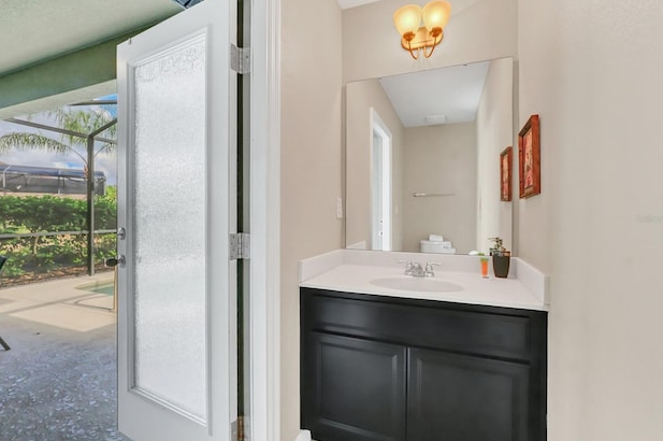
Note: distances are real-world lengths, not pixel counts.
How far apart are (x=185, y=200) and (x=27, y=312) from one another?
1853 millimetres

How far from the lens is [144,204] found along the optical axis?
1591mm

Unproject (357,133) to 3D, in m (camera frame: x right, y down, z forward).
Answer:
(0.18, -0.62, 2.18)

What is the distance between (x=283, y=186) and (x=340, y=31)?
140 cm

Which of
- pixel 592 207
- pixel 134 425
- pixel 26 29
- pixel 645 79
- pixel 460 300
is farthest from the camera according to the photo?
pixel 26 29

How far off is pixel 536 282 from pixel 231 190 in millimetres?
1352

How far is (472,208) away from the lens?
194 cm

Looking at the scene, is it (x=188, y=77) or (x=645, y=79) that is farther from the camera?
(x=188, y=77)

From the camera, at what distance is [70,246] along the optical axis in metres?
2.27

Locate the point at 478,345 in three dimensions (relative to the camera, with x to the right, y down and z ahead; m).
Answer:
(0.62, 0.53, 1.30)

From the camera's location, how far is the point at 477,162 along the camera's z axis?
6.29 ft

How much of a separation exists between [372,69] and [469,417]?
2067 mm

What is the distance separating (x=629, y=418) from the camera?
24.2 inches

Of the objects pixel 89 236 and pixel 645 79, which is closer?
pixel 645 79

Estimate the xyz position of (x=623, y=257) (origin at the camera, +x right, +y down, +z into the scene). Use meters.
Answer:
(0.60, 0.08, 0.63)

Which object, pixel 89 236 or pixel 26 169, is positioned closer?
pixel 26 169

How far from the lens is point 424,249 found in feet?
6.59

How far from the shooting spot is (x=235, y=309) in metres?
1.37

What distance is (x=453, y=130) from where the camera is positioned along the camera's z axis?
1.98 metres

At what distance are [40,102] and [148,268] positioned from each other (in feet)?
5.51

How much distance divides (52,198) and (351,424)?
7.73 feet

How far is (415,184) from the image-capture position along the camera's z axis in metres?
2.07

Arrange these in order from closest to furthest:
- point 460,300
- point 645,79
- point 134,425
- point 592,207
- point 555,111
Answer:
point 645,79 → point 592,207 → point 555,111 → point 460,300 → point 134,425
